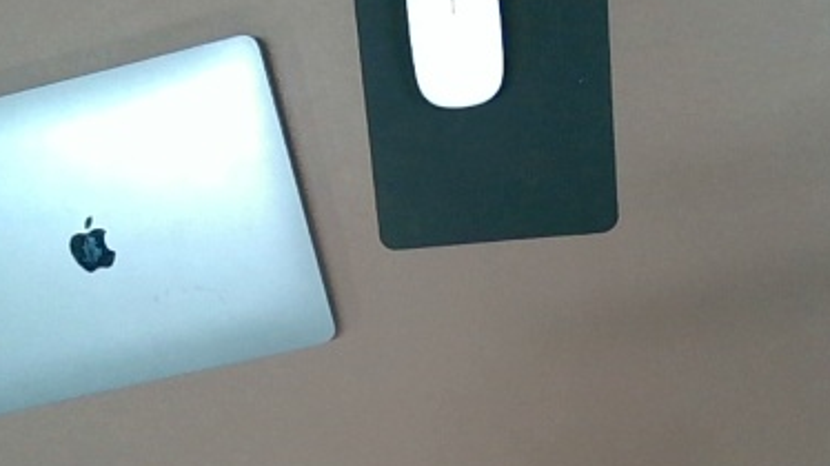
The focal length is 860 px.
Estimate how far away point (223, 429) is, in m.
0.637
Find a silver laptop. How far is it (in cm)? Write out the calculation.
Pixel: (92, 231)
Edge pixels: (47, 87), (122, 384)
Size in the image = √((122 - 47)² + (384 - 87)²) = 306 px
Real size ≈ 21.1 cm
Distance = focal length × real size / size in the image = 860 × 21.1 / 306 = 59.3 cm
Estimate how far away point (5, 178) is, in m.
0.590
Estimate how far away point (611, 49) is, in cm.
56.6
